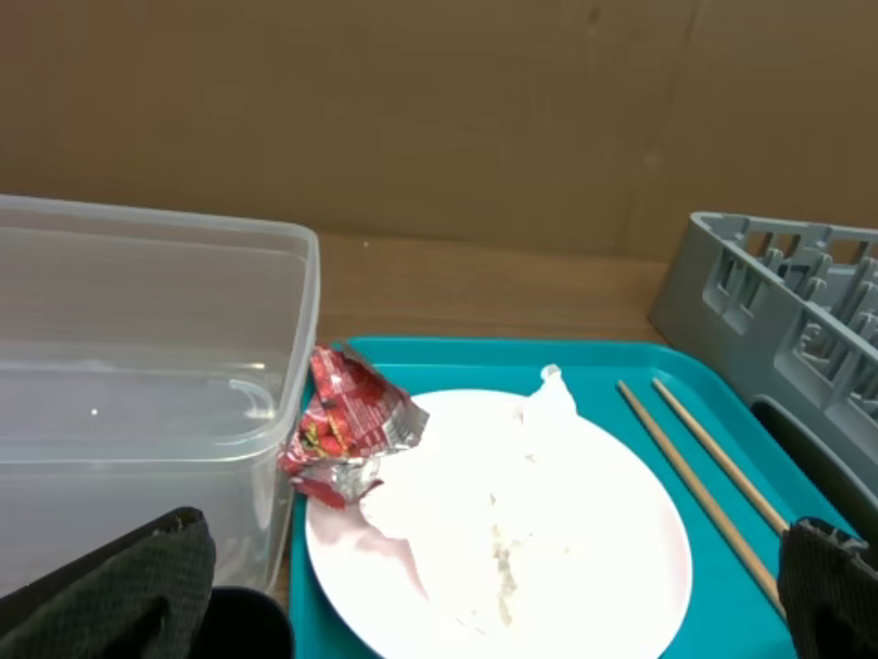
<question>how much to move the arm left or right and up or down so it lines up with the teal tray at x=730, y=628
[m]</question>
<answer>0.110 m to the right / 0.177 m down</answer>
<question>Give the sideways, vertical and forward/back distances from the fingertips to the small plate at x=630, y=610. [m]</question>
<answer>0.059 m to the right / 0.156 m down / 0.112 m forward</answer>
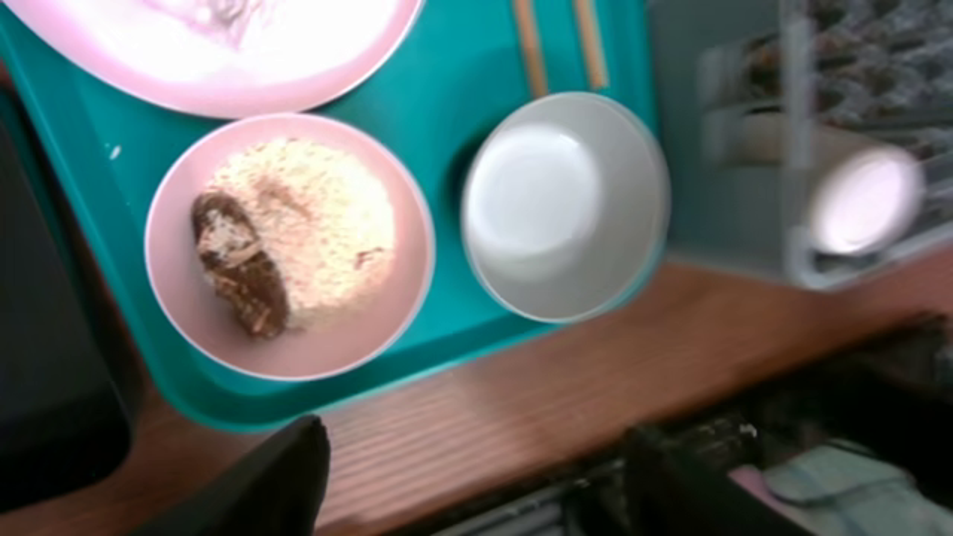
<question>how much to move the arm left or right and up or down so it lines up with the teal tray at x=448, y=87
[m]</question>
<answer>0.015 m to the left / 0.046 m up</answer>
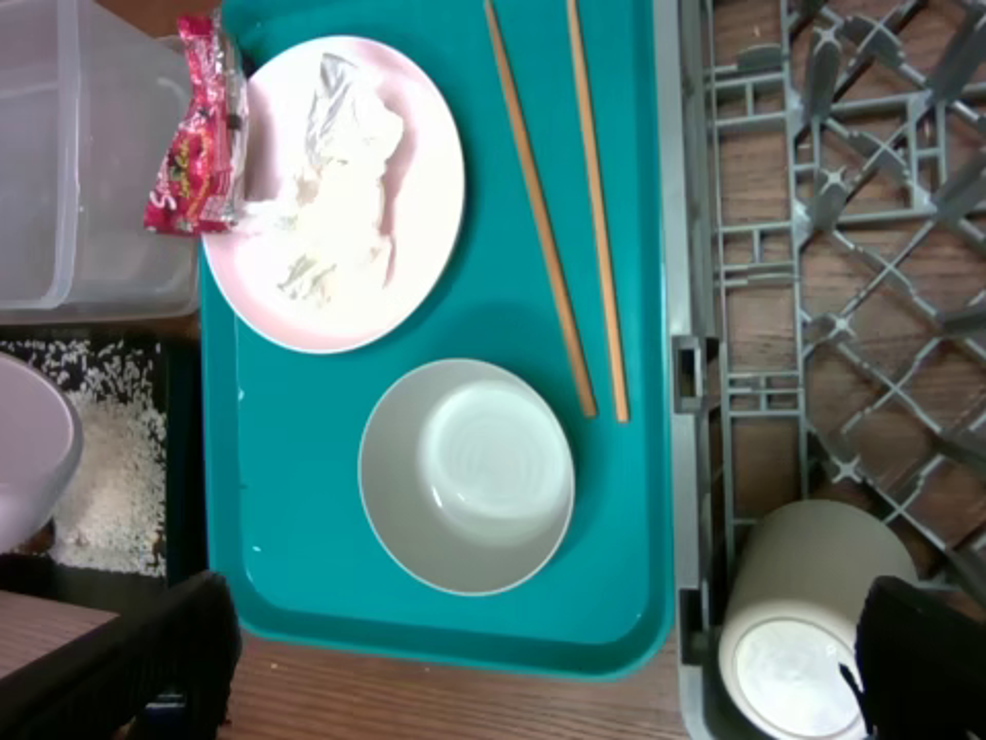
<question>how much to move the arm left or right and up or down so it lines up with the small pink plate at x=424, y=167
[m]</question>
<answer>0.072 m to the left / 0.017 m up</answer>
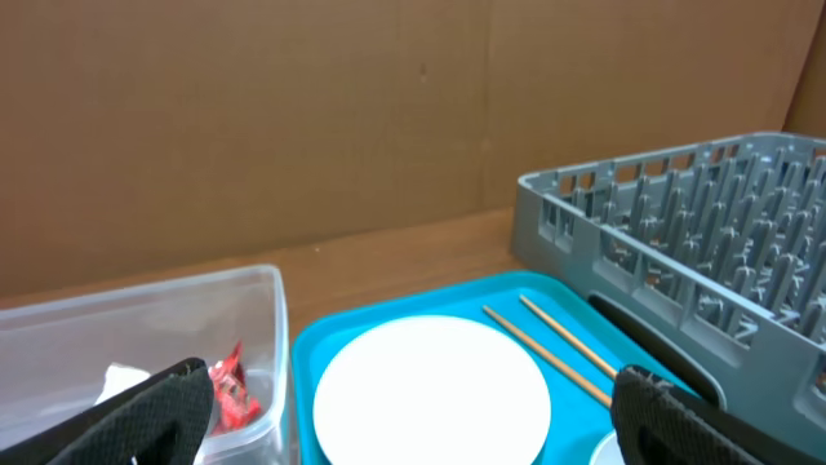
<question>how much to move the arm left or right and up or down so it lines up with the large white plate at x=434, y=398
[m]</question>
<answer>0.017 m to the right / 0.206 m down</answer>
